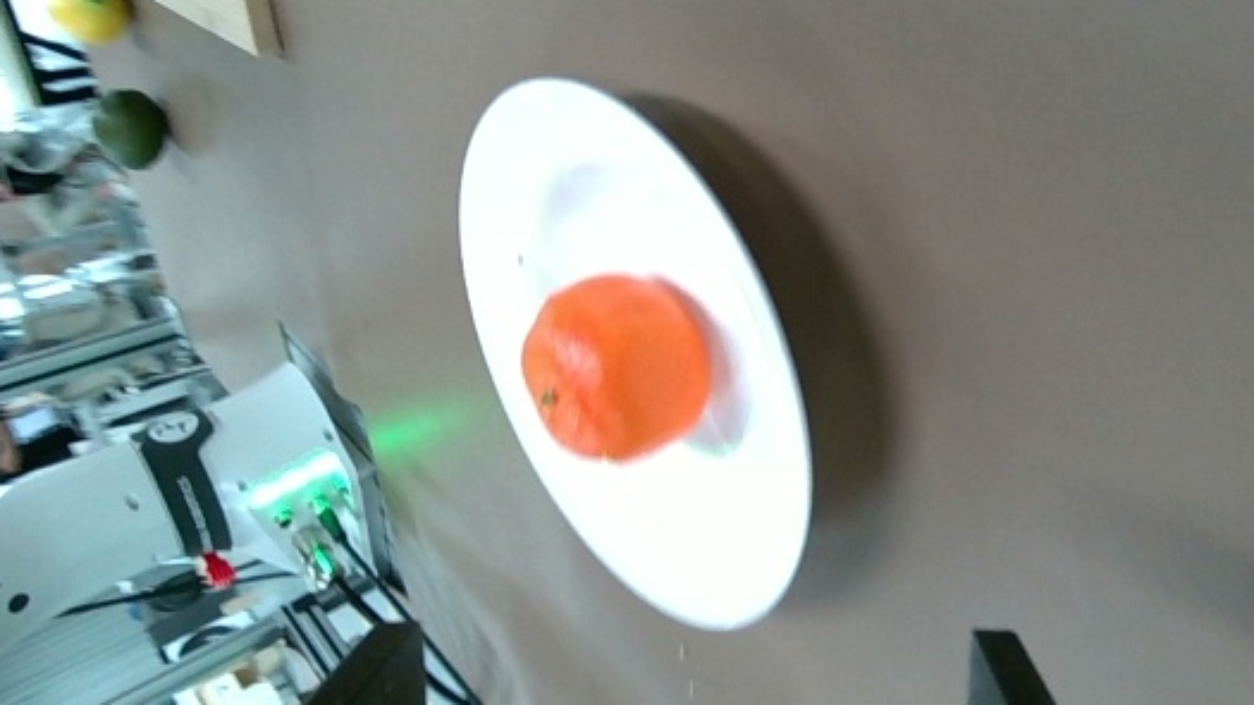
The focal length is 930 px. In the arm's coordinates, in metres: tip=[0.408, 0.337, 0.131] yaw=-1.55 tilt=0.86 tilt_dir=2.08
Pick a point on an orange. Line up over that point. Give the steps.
Orange: at (612, 354)
Where the gripper would land: (1066, 378)
Offset right in the image ≈ -0.142 m
Offset up in the image ≈ -0.031 m, ignoring height (the point only appears above the landing spot because of the viewpoint)
Image right, in the arm's axes = (cos(yaw), sin(yaw)) = (cos(-1.55), sin(-1.55)) = (0.021, -1.000)
Image up, in the arm's axes = (-sin(yaw), cos(yaw)) = (1.000, 0.021)
Move = offset right · image right + offset up · image up = -0.142 · (0.021, -1.000) + (-0.031) · (1.000, 0.021) = (-0.034, 0.141) m
New position = tip + move = (0.408, 0.337) + (-0.034, 0.141) = (0.374, 0.478) m
Length of the move = √((-0.034)² + 0.141²) = 0.145 m
Lined up to begin with (within 0.02 m)? 0.145 ≥ 0.02, so no
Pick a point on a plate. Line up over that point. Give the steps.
Plate: at (576, 189)
Where the gripper would land: (1066, 378)
Offset right in the image ≈ -0.205 m
Offset up in the image ≈ 0.004 m
Image right, in the arm's axes = (cos(yaw), sin(yaw)) = (cos(-1.55), sin(-1.55)) = (0.021, -1.000)
Image up, in the arm's axes = (-sin(yaw), cos(yaw)) = (1.000, 0.021)
Move = offset right · image right + offset up · image up = -0.205 · (0.021, -1.000) + 0.004 · (1.000, 0.021) = (0.000, 0.205) m
New position = tip + move = (0.408, 0.337) + (0.000, 0.205) = (0.408, 0.542) m
Length of the move = √(0.000² + 0.205²) = 0.205 m
Lined up to begin with (within 0.02 m)? 0.205 ≥ 0.02, so no
